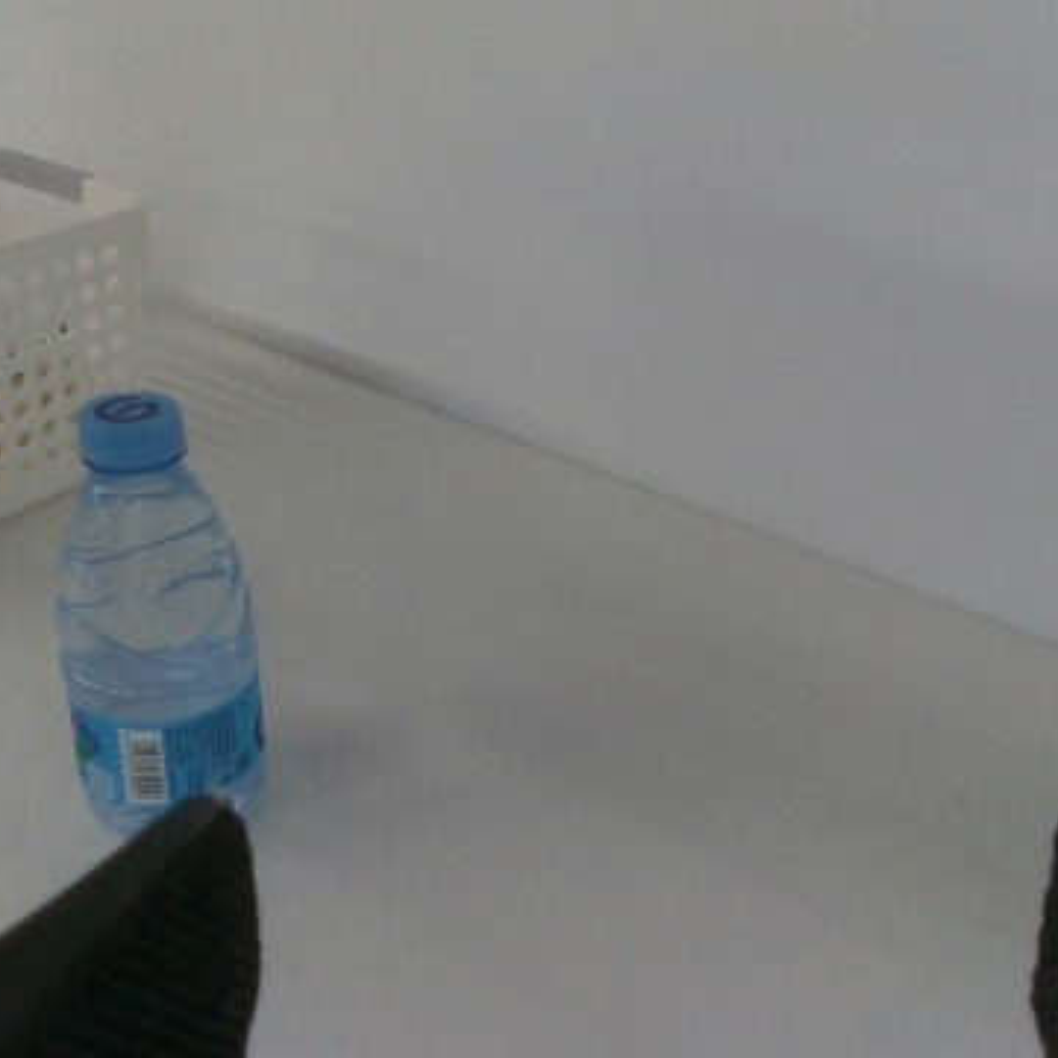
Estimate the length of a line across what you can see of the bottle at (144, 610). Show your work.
Actual span ≈ 6.3 cm
Endpoints: (56, 625), (251, 594)
Span in pixels = sqrt((251 - 56)^2 + (625 - 594)^2) = 197 px
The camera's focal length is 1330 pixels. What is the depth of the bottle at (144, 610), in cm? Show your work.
Depth = focal length * actual span / span in pixels = 1330 * 6.3 / 197 = 42.5 cm
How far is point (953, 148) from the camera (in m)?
0.569
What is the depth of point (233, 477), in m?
0.724
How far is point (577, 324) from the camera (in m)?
0.726
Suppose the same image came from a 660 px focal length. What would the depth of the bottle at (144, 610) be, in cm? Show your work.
Depth = focal length * actual span / span in pixels = 660 * 6.3 / 197 = 21.1 cm
